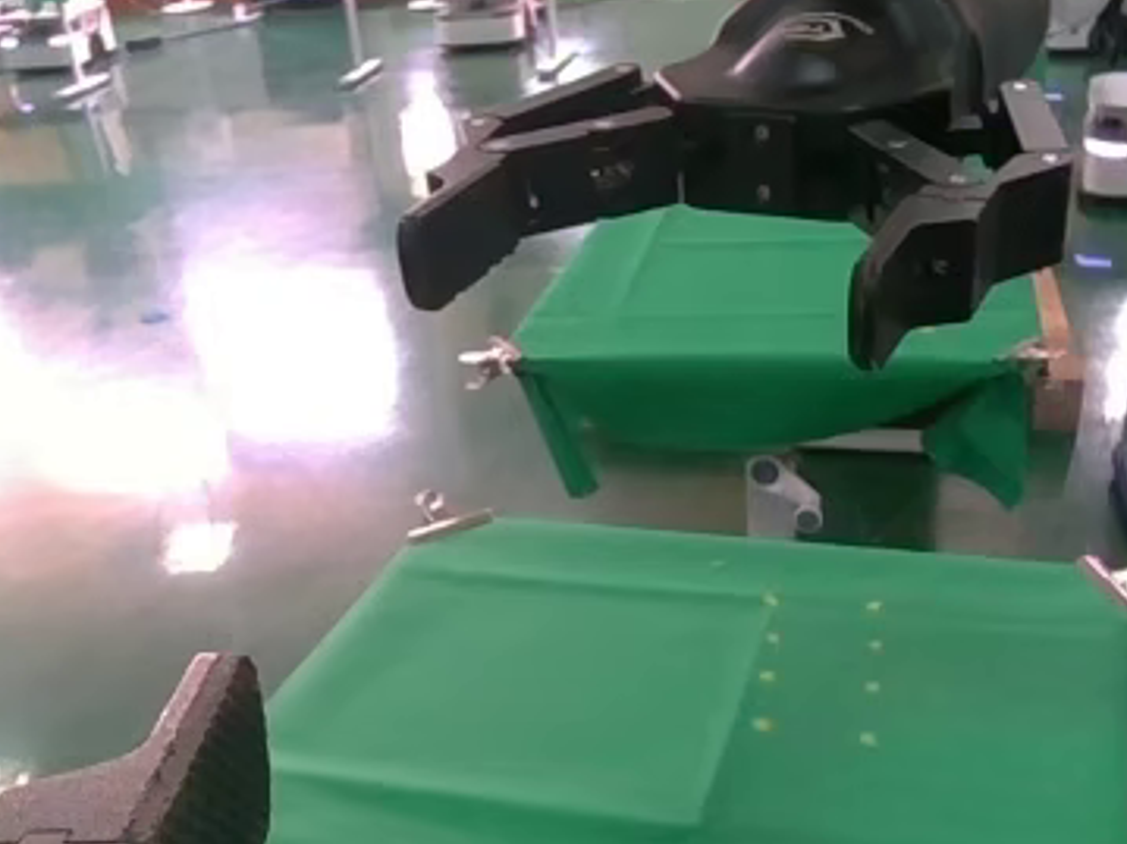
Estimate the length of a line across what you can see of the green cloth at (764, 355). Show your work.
Physical span ≈ 52.2 cm
Endpoints: (519, 350), (1011, 361)
Span in pixels = √((1011 − 519)² + (361 − 350)²) = 492 px
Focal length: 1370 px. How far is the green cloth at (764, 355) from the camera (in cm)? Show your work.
Depth = focal length × physical span / span in pixels = 1370 × 52.2 / 492 = 145.4 cm
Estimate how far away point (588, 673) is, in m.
0.95
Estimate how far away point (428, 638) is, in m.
0.98
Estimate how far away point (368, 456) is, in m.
2.62
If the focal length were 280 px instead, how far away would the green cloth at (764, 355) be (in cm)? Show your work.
Depth = focal length × physical span / span in pixels = 280 × 52.2 / 492 = 29.7 cm
